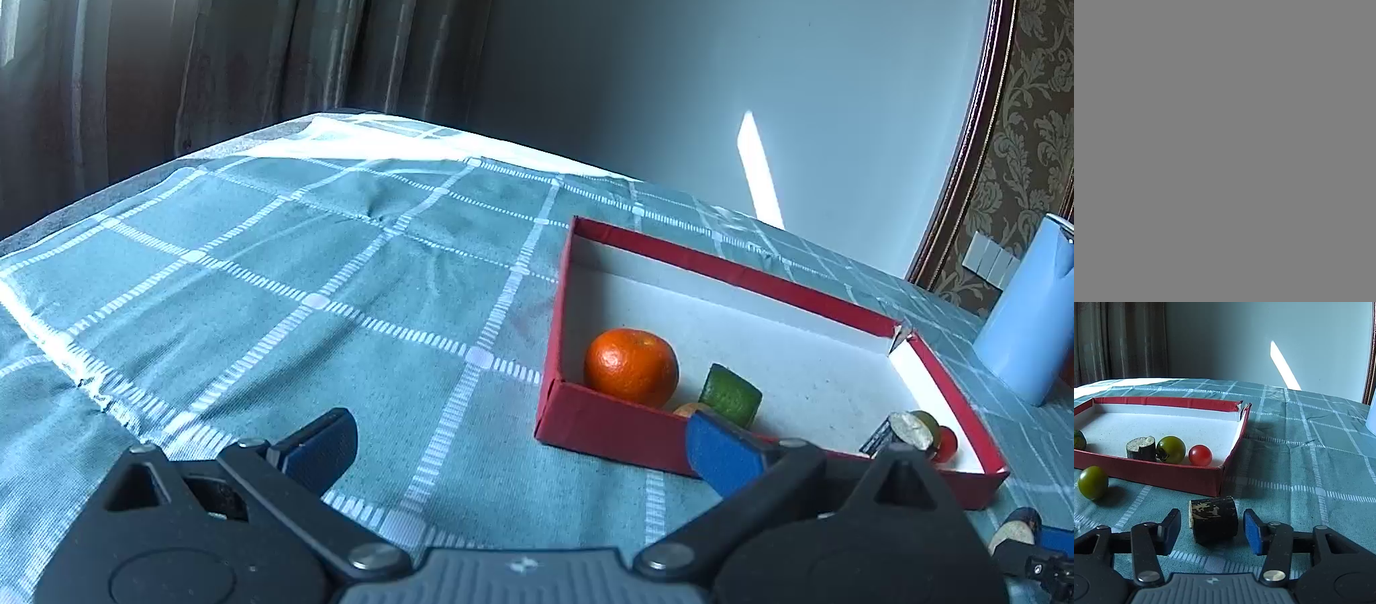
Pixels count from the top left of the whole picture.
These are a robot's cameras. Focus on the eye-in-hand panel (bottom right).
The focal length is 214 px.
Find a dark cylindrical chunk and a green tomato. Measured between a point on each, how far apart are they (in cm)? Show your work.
Dark cylindrical chunk: pixel (1214, 519), depth ≈ 14.7 cm
Green tomato: pixel (1172, 448), depth ≈ 22.9 cm
Difference across the image ≈ 7.0 cm
Depth difference = 22.9 - 14.7 = 8.2 cm
Distance = sqrt(difference across the image^2 + depth difference^2) = sqrt(7.0^2 + 8.2^2) = 10.8 cm
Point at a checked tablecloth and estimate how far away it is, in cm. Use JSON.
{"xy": [1328, 472], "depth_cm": 23.7}
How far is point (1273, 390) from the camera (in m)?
0.57
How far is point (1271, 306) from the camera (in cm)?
84.1
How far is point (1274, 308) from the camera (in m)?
0.84
